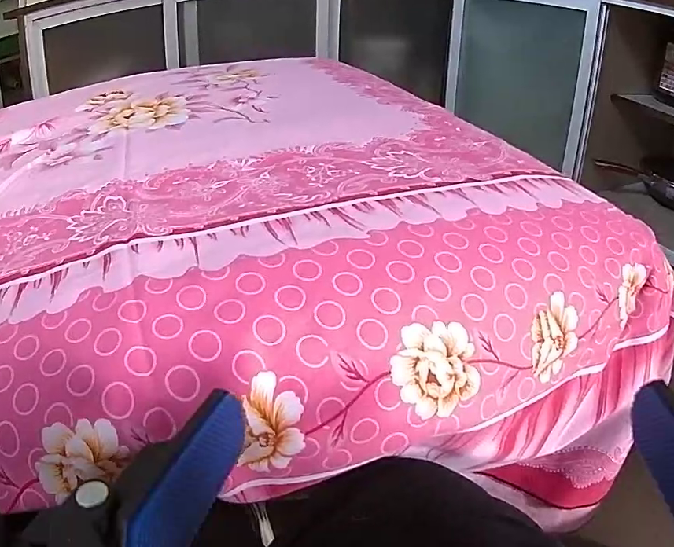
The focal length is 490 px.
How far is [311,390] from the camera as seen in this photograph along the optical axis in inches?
8.18

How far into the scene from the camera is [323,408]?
209mm

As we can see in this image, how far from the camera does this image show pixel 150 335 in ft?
0.67

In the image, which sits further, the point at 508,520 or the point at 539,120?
the point at 539,120

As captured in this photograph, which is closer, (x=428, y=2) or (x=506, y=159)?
(x=506, y=159)

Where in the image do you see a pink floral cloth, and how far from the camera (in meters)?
[203,210], 0.309 meters

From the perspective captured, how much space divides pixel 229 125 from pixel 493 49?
117.2 cm

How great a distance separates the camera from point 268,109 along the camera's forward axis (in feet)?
1.77

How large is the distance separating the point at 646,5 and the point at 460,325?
1.06 meters

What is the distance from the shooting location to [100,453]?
0.17 meters

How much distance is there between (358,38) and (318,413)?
1495 mm

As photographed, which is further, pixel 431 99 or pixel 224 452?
pixel 431 99

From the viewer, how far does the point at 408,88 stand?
162.8 centimetres

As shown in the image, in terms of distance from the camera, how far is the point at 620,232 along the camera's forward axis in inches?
12.01

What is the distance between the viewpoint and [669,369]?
34.1 centimetres

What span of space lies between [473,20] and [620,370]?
141.9cm

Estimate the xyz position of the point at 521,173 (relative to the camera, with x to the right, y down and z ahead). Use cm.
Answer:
(14.8, -8.2, 36.7)

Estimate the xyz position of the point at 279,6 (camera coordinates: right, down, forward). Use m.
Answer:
(-0.204, -0.782, 1.279)
